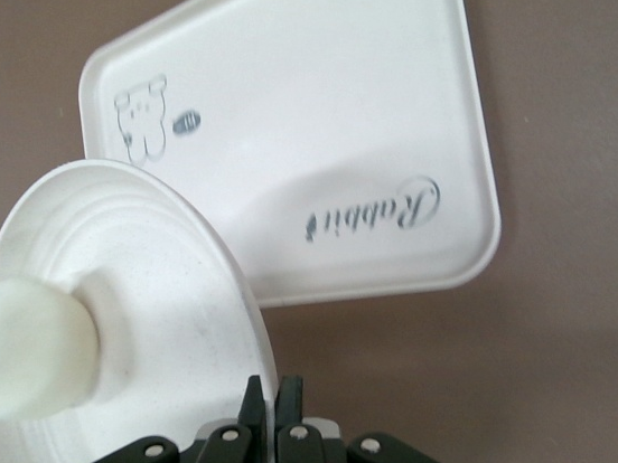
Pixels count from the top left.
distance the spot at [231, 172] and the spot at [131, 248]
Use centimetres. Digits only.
11.9

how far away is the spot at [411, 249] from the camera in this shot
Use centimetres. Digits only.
24.9

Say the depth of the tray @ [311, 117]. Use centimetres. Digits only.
28.0

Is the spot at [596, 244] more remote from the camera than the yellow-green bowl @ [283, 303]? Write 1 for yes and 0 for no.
no yellow-green bowl visible

